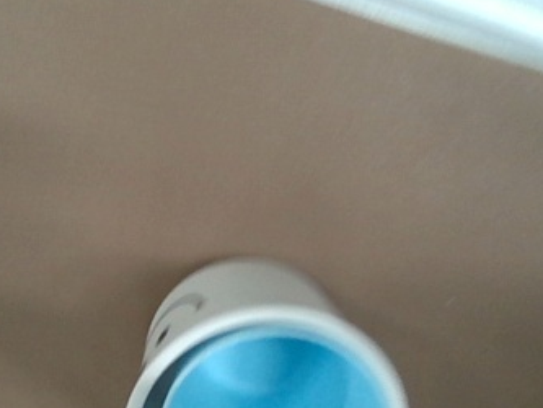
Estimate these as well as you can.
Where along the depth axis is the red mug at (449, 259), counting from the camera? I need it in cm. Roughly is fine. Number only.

Not in frame

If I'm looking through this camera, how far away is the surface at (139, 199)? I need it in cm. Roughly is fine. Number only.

26

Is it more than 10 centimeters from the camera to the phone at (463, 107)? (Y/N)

Not visible

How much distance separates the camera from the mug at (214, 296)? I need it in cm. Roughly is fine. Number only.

22

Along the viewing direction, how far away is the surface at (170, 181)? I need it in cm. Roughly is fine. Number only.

26

